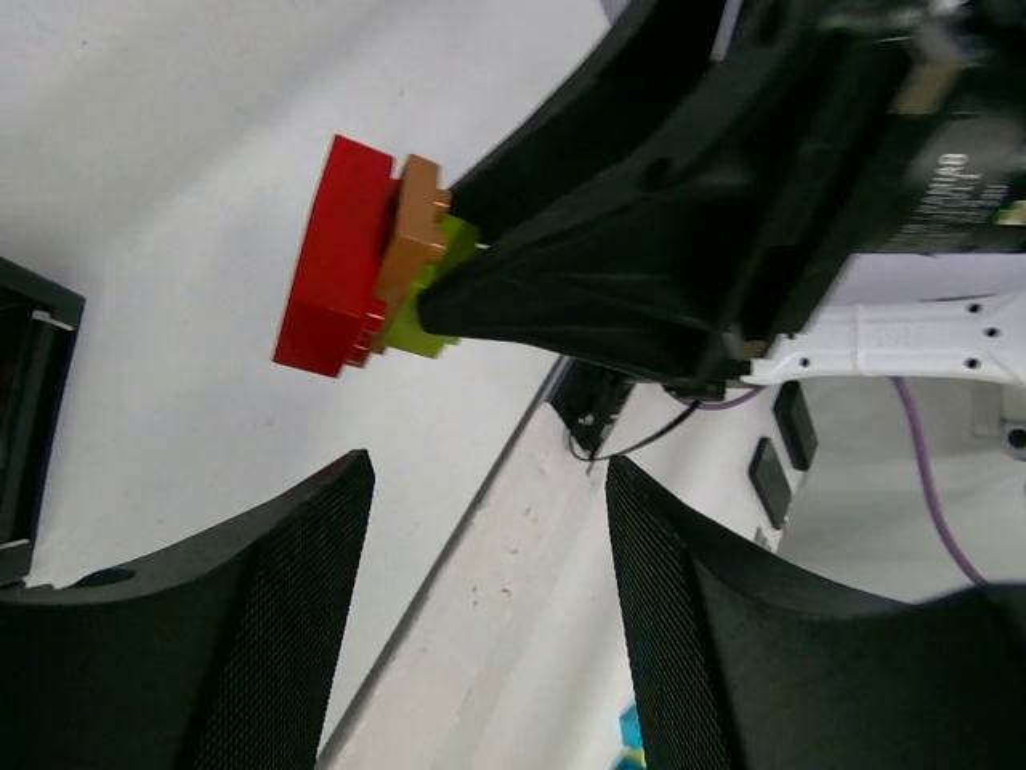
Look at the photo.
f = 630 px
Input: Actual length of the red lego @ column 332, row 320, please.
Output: 65mm.
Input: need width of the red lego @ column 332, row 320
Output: 19mm.
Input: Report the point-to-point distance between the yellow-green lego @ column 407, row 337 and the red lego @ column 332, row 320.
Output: 33mm.
